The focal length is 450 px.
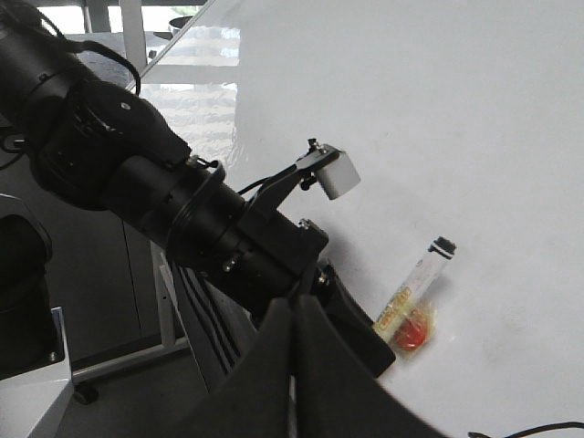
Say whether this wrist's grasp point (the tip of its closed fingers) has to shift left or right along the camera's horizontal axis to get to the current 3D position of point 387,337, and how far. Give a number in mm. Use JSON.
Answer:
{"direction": "right", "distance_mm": 63}

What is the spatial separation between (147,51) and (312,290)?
76.1 cm

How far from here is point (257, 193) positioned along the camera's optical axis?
269mm

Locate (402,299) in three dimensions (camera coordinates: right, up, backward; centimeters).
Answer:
(7.6, -6.4, -31.6)

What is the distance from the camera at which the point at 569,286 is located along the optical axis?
272mm

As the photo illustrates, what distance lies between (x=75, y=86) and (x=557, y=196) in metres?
0.30

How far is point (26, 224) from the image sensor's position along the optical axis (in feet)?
1.52

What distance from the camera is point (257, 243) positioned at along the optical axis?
25.9 centimetres

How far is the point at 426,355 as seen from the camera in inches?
11.74

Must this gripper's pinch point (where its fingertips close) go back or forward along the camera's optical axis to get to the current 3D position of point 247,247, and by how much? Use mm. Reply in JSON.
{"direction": "forward", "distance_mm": 143}

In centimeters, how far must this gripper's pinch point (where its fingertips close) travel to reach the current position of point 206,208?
14.7

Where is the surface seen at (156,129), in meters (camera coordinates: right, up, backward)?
(-0.078, 0.045, -0.251)

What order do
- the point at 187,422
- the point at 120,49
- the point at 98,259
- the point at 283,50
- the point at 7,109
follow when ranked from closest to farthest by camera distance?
the point at 187,422 < the point at 7,109 < the point at 283,50 < the point at 120,49 < the point at 98,259

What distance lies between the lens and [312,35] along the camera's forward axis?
562 millimetres

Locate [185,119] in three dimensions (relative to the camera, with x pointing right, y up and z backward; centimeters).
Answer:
(-16.1, 13.2, -65.4)

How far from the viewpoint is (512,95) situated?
1.175ft

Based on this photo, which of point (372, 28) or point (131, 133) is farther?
point (372, 28)

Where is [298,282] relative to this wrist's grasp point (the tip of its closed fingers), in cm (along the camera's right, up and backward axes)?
(0.1, -1.2, -15.0)

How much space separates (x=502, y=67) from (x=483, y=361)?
0.24 meters

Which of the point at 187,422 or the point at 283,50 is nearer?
the point at 187,422

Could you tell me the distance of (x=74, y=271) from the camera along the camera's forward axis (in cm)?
108.6

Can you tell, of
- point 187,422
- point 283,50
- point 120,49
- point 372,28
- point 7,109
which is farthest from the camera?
point 120,49

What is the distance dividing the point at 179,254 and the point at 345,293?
107mm

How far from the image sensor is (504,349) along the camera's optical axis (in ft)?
0.90

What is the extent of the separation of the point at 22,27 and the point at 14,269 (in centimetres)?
29.2

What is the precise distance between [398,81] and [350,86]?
56mm

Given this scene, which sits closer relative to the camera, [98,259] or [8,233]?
[8,233]
